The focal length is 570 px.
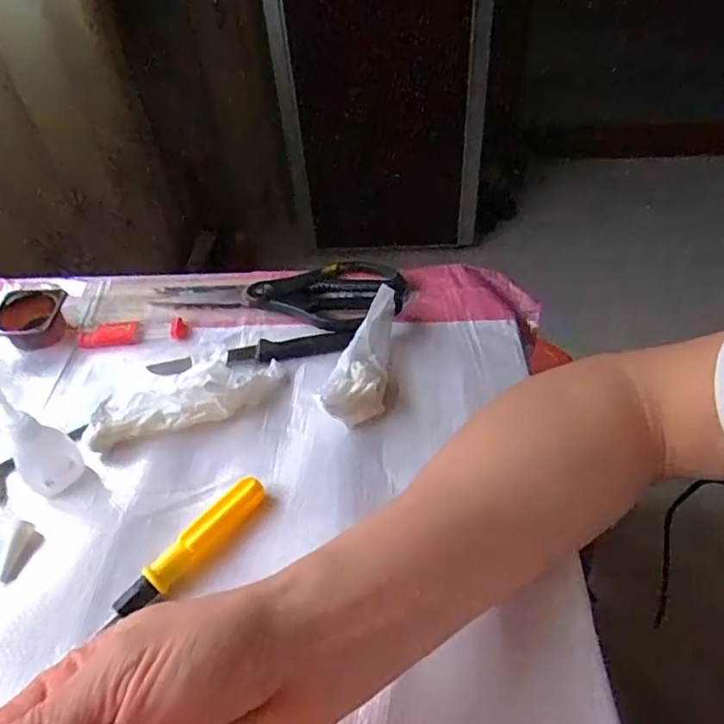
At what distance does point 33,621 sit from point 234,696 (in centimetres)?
18.9

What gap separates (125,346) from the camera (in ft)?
1.517

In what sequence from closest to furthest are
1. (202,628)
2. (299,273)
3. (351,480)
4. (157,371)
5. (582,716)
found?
(202,628)
(582,716)
(351,480)
(157,371)
(299,273)

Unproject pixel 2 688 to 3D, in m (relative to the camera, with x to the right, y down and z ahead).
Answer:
(-0.183, 0.166, 0.289)

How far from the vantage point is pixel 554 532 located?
293 mm

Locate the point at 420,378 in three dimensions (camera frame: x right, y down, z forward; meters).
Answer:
(0.044, 0.013, 0.430)

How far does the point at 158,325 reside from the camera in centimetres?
47.6

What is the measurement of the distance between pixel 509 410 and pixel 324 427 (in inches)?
5.39

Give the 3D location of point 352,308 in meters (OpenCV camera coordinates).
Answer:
(-0.008, -0.044, 0.471)

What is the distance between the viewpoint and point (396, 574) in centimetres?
23.4

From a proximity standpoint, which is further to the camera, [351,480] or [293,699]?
[351,480]

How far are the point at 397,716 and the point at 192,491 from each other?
0.586 ft

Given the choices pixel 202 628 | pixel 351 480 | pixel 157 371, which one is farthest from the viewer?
pixel 157 371

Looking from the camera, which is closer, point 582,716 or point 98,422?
point 582,716

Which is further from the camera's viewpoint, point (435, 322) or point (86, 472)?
point (435, 322)

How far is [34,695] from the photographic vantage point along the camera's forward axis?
21.0cm

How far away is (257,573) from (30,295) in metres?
0.323

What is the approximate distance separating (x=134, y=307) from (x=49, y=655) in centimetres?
29.0

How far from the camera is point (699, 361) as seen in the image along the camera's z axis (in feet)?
1.022

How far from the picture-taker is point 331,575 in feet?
0.757

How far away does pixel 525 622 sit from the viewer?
0.295 metres

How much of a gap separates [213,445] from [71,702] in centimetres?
20.9

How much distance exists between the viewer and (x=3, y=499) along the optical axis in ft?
1.219
